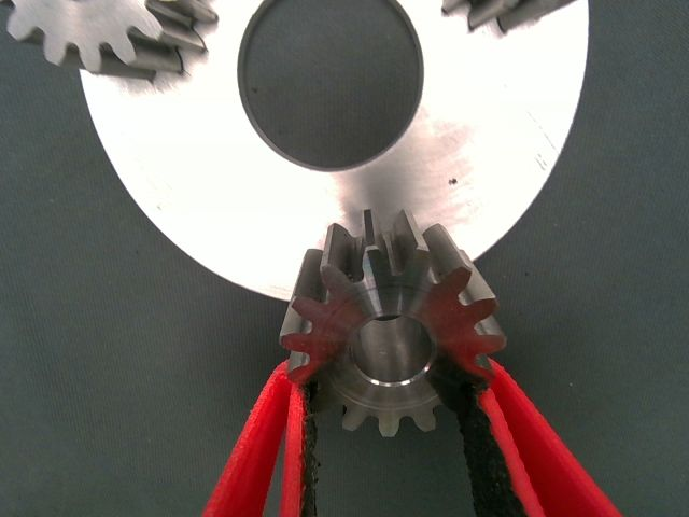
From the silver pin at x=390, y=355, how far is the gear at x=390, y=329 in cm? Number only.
0.6

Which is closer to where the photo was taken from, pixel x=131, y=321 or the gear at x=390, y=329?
gear at x=390, y=329

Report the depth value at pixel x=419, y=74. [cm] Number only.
11.6

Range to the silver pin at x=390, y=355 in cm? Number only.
8.3

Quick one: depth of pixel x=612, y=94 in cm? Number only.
11.9

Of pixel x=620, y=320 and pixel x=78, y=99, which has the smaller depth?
pixel x=78, y=99

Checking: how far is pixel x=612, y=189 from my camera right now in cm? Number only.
12.9

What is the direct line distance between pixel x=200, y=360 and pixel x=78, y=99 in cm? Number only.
9.3

